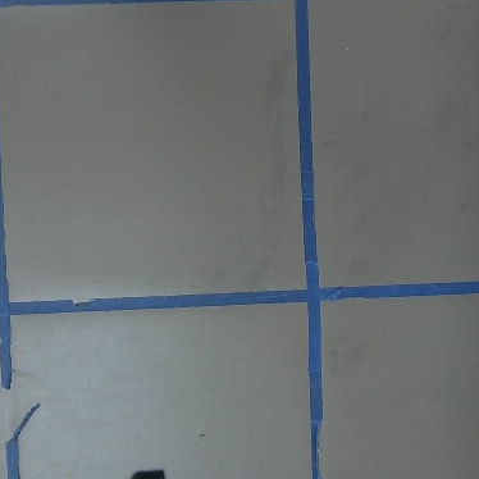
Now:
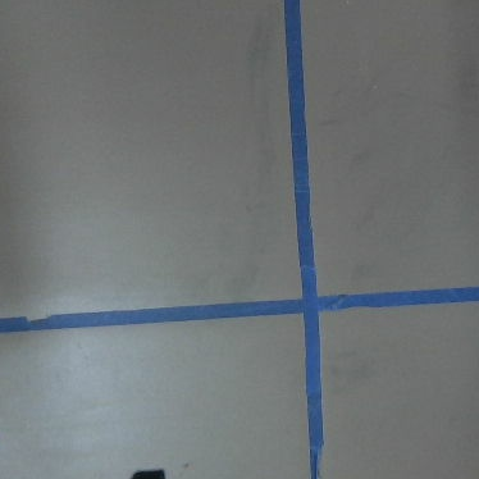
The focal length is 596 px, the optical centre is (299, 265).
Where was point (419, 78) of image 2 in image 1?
[404, 109]
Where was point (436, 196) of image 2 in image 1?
[419, 205]
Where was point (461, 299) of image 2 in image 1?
[441, 292]
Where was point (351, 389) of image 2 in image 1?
[347, 370]
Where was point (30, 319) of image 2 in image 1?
[75, 302]
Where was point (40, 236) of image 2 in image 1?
[89, 231]
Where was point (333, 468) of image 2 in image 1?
[331, 440]
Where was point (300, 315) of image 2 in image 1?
[304, 304]
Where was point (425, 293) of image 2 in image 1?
[410, 287]
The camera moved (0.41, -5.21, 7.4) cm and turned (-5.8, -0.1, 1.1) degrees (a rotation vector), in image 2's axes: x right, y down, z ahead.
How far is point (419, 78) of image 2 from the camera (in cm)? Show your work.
In image 1: (404, 109)
Lens distortion: small
With the camera's turn undone = (404, 109) rotated by (5.8, 0.1, -1.1) degrees = (405, 40)
Shift in y = 40 − 78 = -38 px
Pixels from centre = 40 − 265 = -225 px
Depth = (focal length × move down − pixels from centre × move ahead) / shift = (596 × (-5.21) − (-225) × 7.4) / (-38) = (-3105.16 − (-1665)) / (-38) = -1440.16 / (-38) = 37.9 cm
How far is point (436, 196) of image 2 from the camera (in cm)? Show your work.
In image 1: (419, 205)
Lens distortion: small
With the camera's turn undone = (419, 205) rotated by (5.8, 0.1, -1.1) degrees = (420, 141)
Shift in y = 141 − 196 = -55 px
Pixels from centre = 141 − 265 = -124 px
Depth = (focal length × move down − pixels from centre × move ahead) / shift = (596 × (-5.21) − (-124) × 7.4) / (-55) = (-3105.16 − (-917.6)) / (-55) = -2187.56 / (-55) = 39.8 cm
